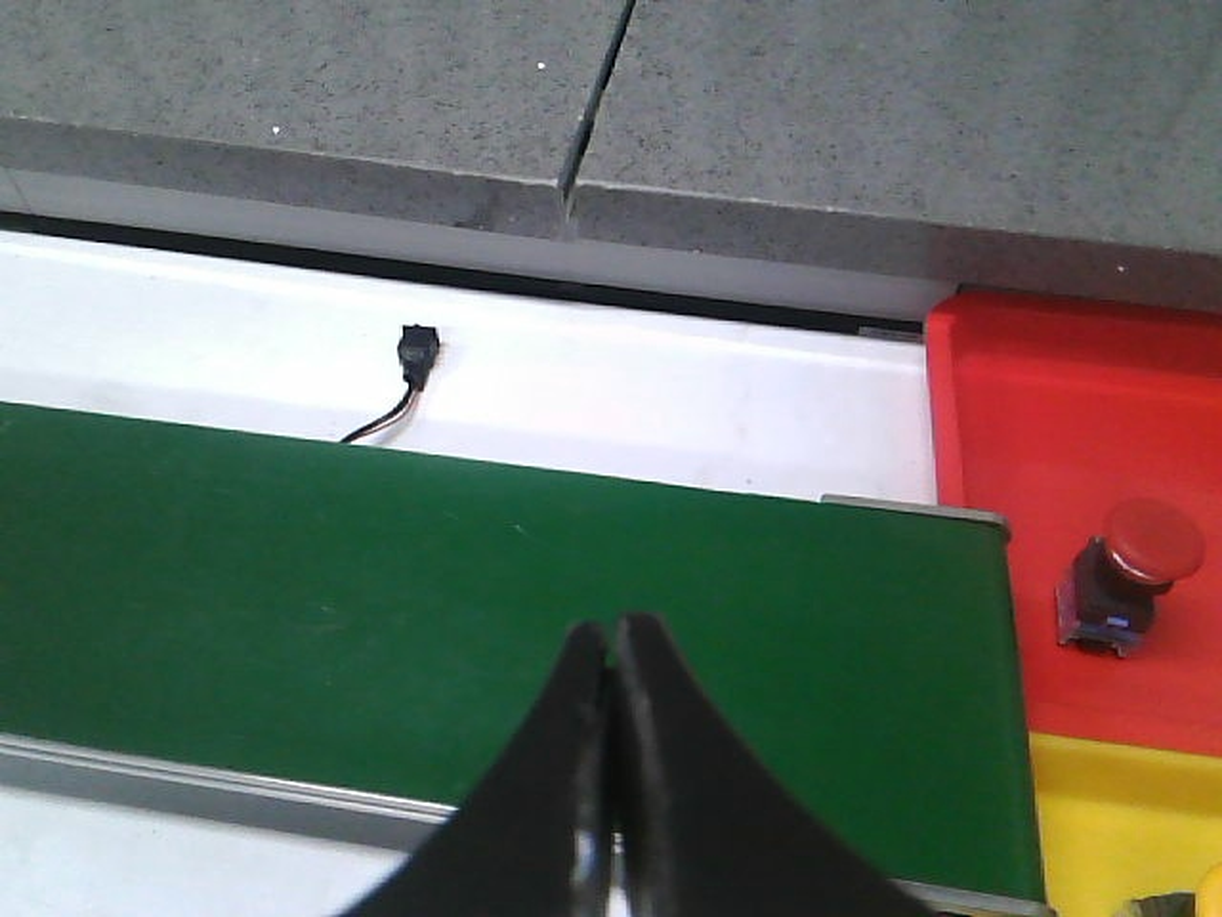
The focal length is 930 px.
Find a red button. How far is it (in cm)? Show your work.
Location: (1156, 545)
Edge pixels: (1154, 501), (1154, 583)
Size in pixels = 583 - 501 = 82 px
True size ≈ 3.5 cm
Depth = focal length × true size / size in pixels = 930 × 3.5 / 82 = 39.7 cm
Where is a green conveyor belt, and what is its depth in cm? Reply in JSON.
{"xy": [325, 612], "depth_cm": 38.2}
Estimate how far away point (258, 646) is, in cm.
37.2
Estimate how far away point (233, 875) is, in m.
0.38
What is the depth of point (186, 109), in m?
0.56
